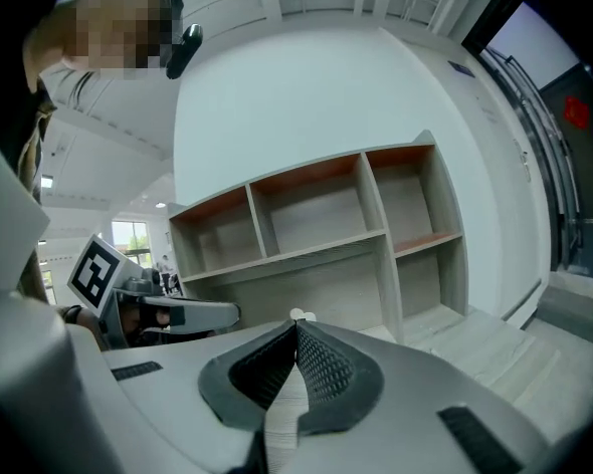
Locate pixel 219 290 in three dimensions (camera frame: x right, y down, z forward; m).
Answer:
(-0.299, 0.206, 0.530)

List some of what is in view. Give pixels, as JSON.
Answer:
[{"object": "cap", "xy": [299, 315]}]

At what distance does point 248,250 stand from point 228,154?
0.385m

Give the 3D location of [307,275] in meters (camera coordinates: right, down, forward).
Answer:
(0.035, 0.128, 0.490)

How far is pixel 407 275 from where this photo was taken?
44.1cm

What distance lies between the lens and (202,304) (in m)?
0.126

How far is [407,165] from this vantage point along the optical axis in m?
0.442

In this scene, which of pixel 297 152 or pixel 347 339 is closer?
pixel 347 339

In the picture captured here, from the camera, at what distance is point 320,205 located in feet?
1.592

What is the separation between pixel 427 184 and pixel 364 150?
0.277 m

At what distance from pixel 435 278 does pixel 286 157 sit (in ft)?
2.271

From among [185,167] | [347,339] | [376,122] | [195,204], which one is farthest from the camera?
[185,167]

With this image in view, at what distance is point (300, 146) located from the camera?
492 mm

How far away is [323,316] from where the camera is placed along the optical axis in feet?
1.587

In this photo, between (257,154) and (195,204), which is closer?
(195,204)

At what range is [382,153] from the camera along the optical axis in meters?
0.354

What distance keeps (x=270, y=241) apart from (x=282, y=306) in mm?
247

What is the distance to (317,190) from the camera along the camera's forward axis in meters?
0.486
